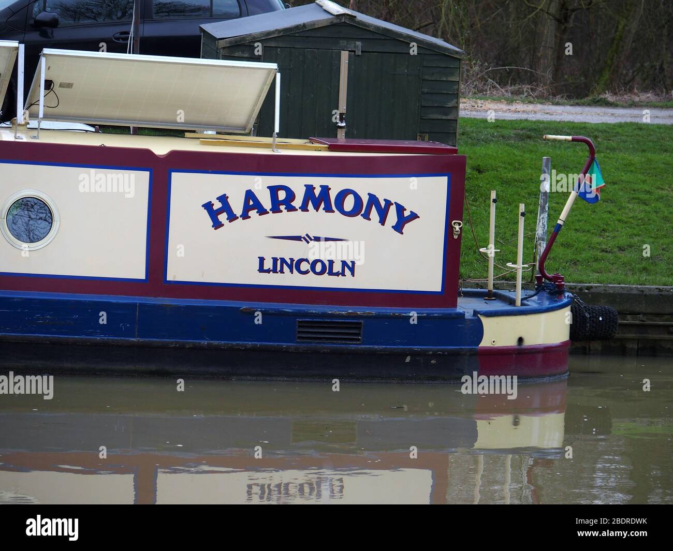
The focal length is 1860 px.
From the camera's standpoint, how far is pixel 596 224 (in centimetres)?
2186

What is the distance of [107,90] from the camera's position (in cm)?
1519

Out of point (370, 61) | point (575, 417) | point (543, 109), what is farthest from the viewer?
point (543, 109)

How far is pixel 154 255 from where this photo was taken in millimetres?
14570

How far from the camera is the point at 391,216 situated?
579 inches

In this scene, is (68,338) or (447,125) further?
(447,125)

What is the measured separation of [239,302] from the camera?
577 inches

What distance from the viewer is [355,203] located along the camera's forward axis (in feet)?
48.1

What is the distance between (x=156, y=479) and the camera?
10695 mm

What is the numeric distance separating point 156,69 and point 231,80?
71cm

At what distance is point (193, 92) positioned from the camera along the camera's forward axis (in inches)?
610

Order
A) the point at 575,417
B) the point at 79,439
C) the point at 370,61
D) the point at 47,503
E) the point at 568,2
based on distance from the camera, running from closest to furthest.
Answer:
the point at 47,503 → the point at 79,439 → the point at 575,417 → the point at 370,61 → the point at 568,2

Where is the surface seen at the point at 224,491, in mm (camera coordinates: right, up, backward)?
(-627, -1208, -10414)

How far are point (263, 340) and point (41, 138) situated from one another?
2394 millimetres

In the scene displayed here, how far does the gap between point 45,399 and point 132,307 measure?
3.76ft

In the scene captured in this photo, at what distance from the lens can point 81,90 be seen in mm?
15172

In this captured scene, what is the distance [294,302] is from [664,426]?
307 centimetres

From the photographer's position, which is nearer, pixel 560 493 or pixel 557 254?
pixel 560 493

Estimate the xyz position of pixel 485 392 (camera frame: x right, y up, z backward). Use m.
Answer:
(1.21, -0.95, -15.13)

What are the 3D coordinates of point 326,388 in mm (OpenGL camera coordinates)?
(-80, -897, -14727)

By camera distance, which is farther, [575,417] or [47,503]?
[575,417]

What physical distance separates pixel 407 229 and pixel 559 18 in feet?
105

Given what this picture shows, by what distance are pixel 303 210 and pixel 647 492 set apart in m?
4.61
